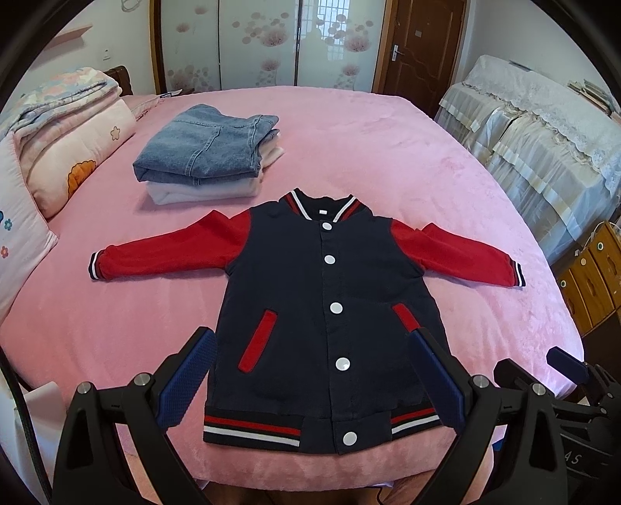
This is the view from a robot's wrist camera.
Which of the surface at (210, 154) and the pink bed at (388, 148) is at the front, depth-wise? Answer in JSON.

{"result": "surface at (210, 154)"}

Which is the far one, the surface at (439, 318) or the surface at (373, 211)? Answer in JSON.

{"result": "surface at (373, 211)"}

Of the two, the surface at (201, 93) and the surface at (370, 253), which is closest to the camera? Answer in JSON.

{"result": "surface at (370, 253)"}

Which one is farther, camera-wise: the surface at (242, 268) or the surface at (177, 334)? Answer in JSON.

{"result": "surface at (242, 268)"}

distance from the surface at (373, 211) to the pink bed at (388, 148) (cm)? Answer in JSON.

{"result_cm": 34.2}

